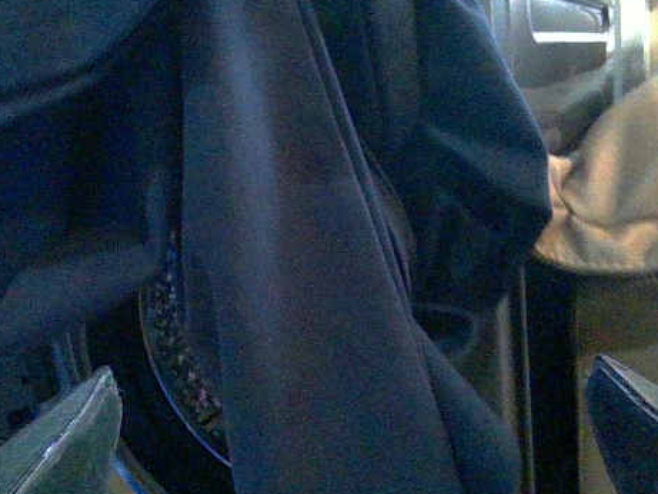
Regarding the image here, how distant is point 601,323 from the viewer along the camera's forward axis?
325 mm

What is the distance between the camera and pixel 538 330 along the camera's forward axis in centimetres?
35.5

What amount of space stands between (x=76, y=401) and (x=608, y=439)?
0.280ft

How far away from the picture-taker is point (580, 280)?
33.3 centimetres

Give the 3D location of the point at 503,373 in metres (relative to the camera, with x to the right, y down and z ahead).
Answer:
(0.103, 0.075, 0.343)

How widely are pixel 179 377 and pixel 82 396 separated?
1.915 feet

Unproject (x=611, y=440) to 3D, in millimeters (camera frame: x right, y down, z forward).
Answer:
(46, 31, 95)

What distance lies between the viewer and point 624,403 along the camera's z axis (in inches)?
3.57

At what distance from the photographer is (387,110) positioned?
220 mm

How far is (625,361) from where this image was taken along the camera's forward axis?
1.058 feet

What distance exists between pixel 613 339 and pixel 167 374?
475 millimetres

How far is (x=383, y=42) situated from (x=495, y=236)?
0.104m

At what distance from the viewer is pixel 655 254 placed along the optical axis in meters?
0.264

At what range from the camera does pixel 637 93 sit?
0.313 metres

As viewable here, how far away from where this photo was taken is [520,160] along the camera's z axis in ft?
0.802

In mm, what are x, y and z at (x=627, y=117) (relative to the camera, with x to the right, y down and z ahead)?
(155, -67, 304)

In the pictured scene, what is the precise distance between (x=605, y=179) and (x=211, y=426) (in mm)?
529
